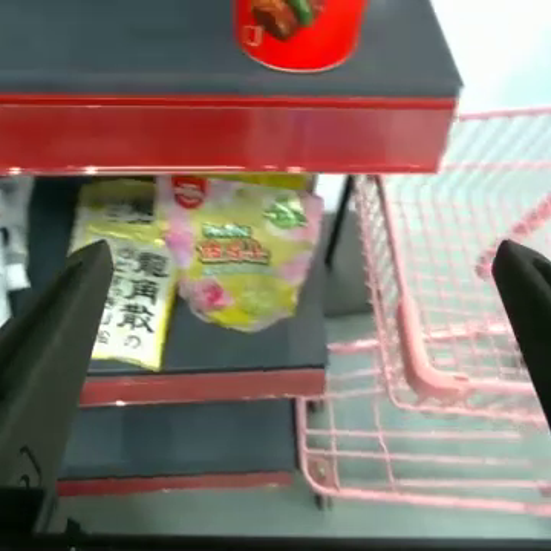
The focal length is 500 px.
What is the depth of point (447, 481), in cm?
101.1
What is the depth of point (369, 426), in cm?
105.1
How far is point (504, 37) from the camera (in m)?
1.979
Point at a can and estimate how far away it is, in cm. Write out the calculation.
Pixel: (296, 32)
Edges: (238, 35), (358, 35)
Span in pixels = 358 - 238 = 120 px
True span ≈ 5.9 cm
Depth = focal length * true span / span in pixels = 500 * 5.9 / 120 = 24.6 cm
